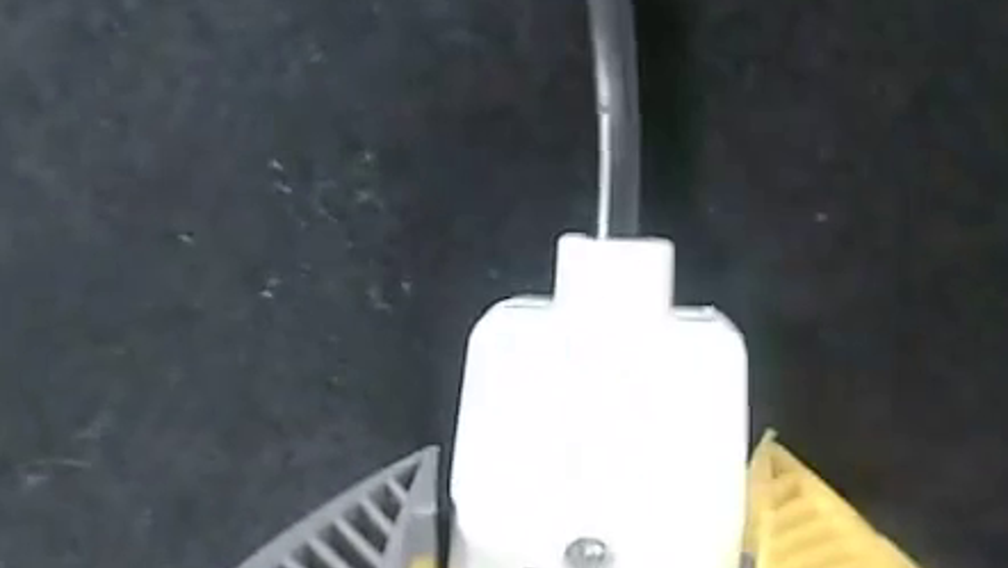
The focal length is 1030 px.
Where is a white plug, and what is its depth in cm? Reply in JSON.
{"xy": [598, 482], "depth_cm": 10.6}
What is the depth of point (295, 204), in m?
0.116
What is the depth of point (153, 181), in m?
0.118
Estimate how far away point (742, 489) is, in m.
0.107
